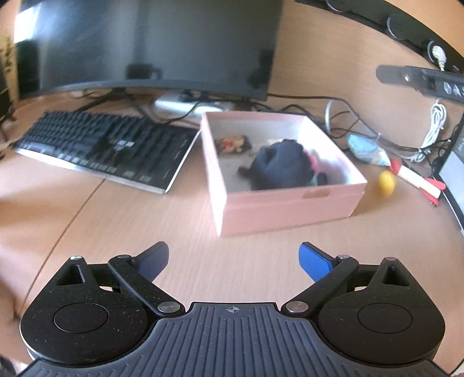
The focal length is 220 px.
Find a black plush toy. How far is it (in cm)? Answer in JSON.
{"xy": [278, 165], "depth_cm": 24.4}
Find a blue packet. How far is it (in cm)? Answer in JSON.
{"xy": [366, 148], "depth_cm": 38.4}
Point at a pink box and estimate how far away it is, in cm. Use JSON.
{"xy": [290, 203], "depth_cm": 23.0}
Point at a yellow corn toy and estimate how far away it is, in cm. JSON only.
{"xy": [386, 180], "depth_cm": 35.6}
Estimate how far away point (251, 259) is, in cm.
23.1
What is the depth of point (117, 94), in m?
0.444
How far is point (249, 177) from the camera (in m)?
0.279
